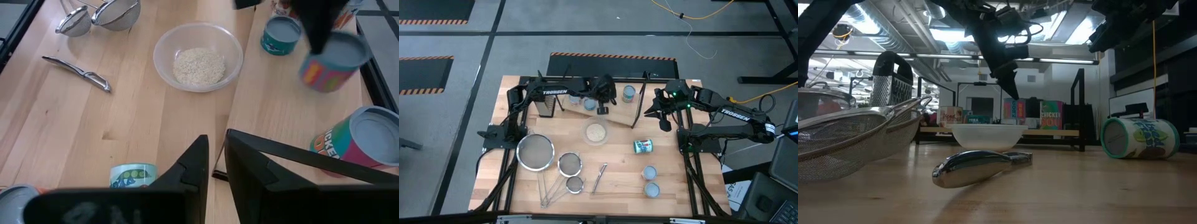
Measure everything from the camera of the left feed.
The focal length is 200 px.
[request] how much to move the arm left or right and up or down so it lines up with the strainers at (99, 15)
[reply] 21.9 cm left, then 9.8 cm up
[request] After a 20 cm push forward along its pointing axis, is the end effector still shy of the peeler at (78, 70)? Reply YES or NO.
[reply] YES
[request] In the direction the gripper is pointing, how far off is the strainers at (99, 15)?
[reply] 37.0 cm
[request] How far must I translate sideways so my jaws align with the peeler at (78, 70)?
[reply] 23.7 cm left
